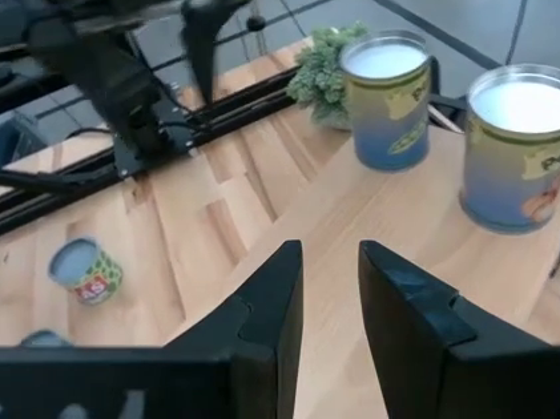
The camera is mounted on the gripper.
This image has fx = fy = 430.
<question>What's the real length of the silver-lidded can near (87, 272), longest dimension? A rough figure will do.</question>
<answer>approximately 3 inches</answer>
